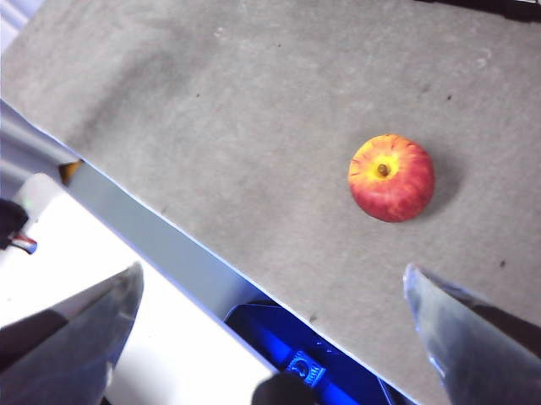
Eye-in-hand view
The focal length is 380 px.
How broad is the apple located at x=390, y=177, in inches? 2.6 inches
